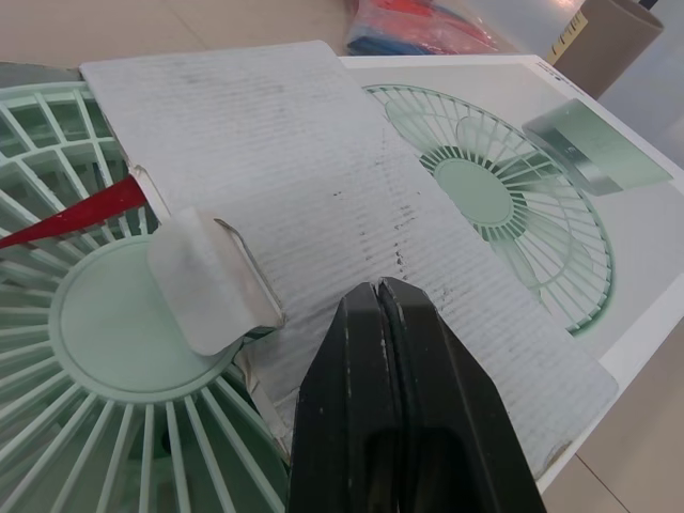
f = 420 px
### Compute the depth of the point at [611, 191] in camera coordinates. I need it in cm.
Roughly 17.2 cm.

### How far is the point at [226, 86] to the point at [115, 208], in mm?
Roughly 52 mm.

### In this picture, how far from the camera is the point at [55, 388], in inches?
Roughly 3.3 in.

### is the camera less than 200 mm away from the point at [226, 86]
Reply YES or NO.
YES.

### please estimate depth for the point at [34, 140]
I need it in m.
Roughly 0.111 m.

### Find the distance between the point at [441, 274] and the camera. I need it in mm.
Roughly 116 mm.

